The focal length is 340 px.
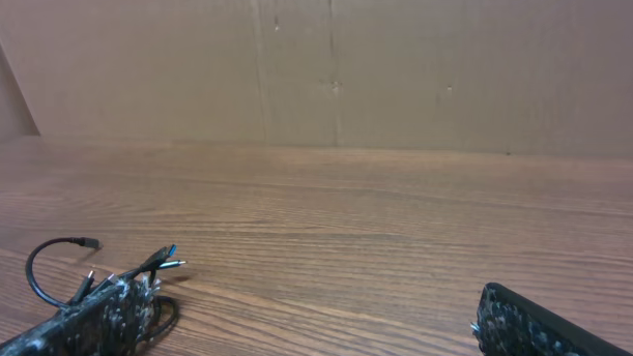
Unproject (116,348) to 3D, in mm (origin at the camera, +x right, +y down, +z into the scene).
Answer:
(-48, 41, 80)

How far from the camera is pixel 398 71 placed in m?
0.560

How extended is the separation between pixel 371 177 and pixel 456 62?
22.7 centimetres

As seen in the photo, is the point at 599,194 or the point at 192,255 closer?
the point at 192,255

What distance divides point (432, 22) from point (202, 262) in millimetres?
475

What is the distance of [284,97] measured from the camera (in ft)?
2.099

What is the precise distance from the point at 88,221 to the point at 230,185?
0.206m

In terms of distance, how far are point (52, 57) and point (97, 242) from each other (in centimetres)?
59.3

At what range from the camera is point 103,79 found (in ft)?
2.447

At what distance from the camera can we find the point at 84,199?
0.543 m

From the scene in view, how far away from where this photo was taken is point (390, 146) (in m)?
0.622

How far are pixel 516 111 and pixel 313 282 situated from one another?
0.432 meters

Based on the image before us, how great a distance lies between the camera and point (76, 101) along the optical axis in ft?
2.625

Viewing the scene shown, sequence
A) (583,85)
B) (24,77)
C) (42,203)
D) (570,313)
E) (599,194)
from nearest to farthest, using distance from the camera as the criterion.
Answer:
(570,313) < (599,194) < (583,85) < (42,203) < (24,77)

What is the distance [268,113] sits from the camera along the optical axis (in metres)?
0.664

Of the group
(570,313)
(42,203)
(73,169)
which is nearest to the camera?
(570,313)

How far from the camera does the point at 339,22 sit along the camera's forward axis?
0.552m

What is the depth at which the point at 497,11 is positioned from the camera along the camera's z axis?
483mm

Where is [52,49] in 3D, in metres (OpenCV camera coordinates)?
(-0.597, -0.292, 0.750)

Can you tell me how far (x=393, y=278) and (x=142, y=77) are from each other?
0.665m

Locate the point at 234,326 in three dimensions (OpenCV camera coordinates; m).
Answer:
(-0.074, 0.134, 0.302)

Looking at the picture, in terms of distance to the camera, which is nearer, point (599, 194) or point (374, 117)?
point (599, 194)
